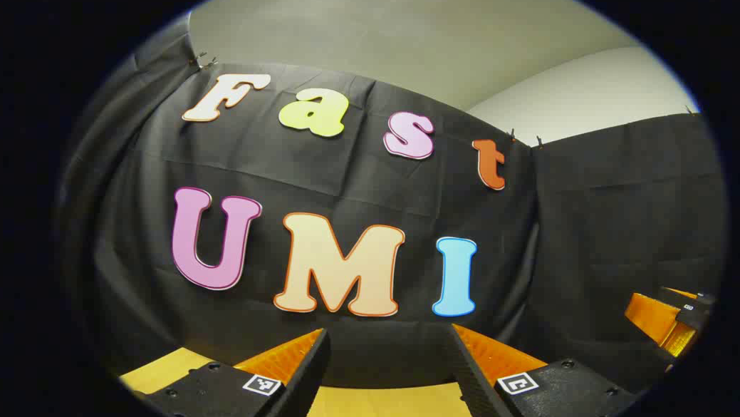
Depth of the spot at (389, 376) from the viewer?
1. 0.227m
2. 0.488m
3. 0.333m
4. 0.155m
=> 2. 0.488m
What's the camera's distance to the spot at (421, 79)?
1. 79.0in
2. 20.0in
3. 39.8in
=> 1. 79.0in
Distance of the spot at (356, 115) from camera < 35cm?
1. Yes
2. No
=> 2. No
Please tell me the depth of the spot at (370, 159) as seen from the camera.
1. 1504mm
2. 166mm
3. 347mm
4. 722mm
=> 4. 722mm
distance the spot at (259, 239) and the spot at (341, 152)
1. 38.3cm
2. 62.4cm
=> 1. 38.3cm
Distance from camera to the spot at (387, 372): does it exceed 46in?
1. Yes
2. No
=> 2. No
